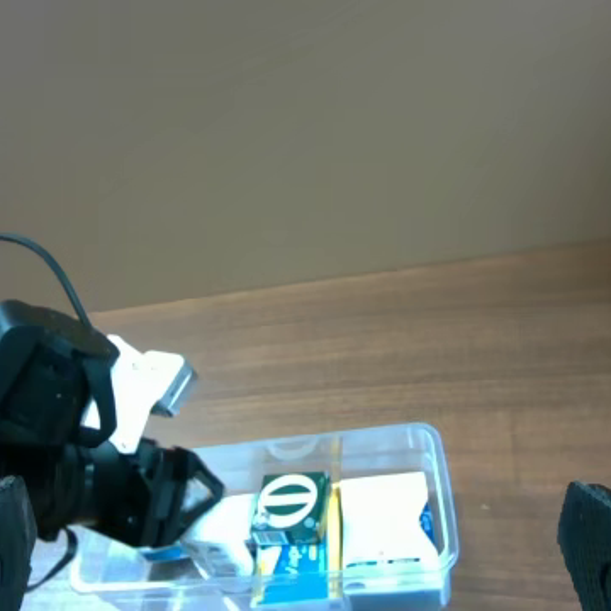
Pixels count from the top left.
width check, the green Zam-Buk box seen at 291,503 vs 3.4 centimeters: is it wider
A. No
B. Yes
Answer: B
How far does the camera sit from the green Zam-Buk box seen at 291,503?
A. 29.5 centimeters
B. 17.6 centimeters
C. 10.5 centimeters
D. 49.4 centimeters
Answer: D
